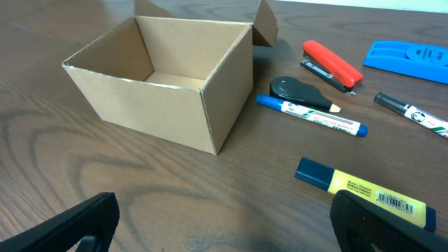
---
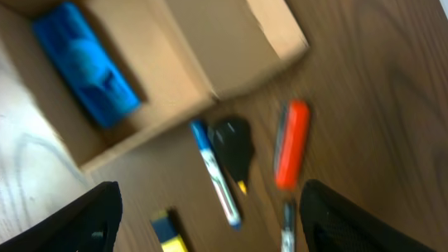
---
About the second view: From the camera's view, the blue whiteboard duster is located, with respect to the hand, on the left.
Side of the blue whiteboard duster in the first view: right.
